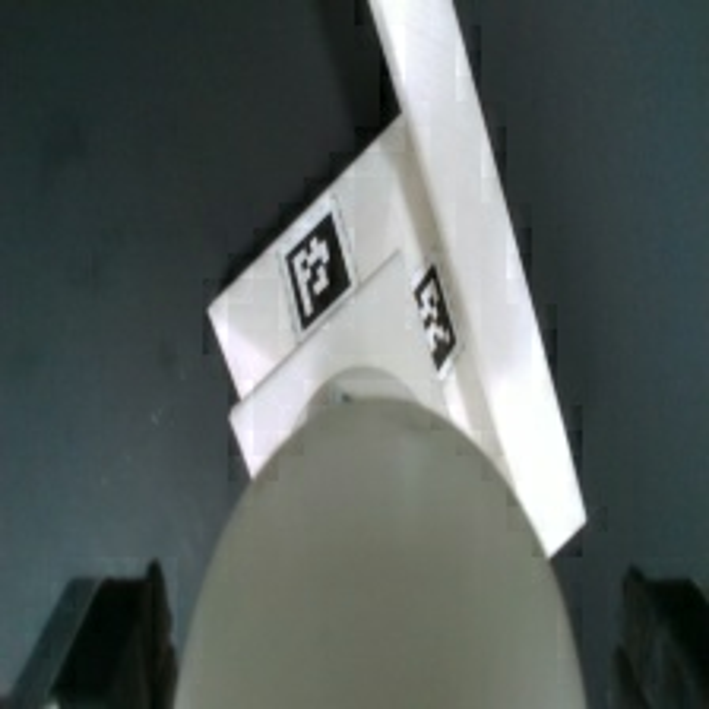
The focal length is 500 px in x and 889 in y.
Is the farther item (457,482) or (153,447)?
(153,447)

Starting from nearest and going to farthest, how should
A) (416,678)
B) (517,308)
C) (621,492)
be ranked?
(416,678) < (517,308) < (621,492)

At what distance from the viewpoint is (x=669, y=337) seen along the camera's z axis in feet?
0.683

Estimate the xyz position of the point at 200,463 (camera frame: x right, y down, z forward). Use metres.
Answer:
(-0.067, 0.027, 0.211)

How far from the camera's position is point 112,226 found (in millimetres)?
196

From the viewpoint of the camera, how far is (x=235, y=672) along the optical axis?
70 mm

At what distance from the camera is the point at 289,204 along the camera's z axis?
0.645 feet

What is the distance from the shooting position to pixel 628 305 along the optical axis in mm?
206

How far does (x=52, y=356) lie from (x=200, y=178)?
0.243ft

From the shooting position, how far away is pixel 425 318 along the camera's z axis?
0.187 meters

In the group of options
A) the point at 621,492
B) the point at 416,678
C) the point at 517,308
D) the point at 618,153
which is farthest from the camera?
the point at 621,492

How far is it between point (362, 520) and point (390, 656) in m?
0.011

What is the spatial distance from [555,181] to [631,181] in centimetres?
3.0

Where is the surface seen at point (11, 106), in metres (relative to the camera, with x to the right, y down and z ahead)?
(-0.132, -0.052, 0.189)

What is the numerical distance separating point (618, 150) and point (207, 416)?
0.577ft

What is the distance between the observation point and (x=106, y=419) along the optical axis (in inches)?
8.17

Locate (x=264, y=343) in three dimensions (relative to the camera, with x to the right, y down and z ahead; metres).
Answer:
(-0.036, -0.001, 0.186)

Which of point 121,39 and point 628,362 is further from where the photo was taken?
point 628,362

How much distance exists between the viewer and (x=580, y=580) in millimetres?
224

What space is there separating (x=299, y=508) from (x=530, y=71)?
15.7cm

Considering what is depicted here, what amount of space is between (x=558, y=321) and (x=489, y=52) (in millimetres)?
68

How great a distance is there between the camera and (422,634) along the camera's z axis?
0.069 meters

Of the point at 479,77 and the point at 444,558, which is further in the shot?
the point at 479,77
